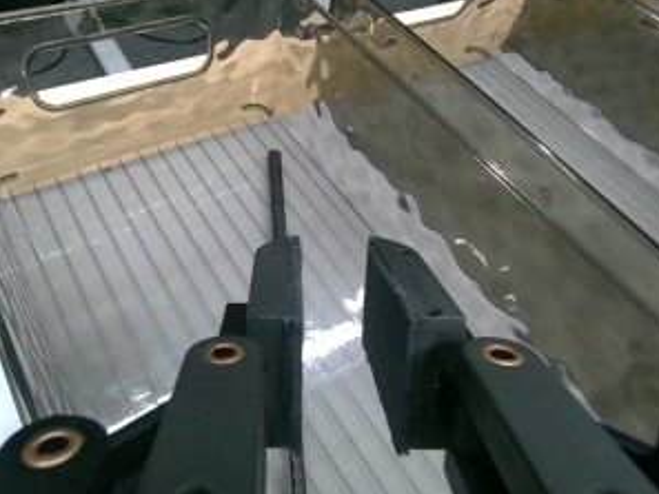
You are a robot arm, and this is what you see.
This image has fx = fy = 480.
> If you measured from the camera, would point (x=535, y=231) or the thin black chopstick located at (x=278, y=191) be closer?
point (x=535, y=231)
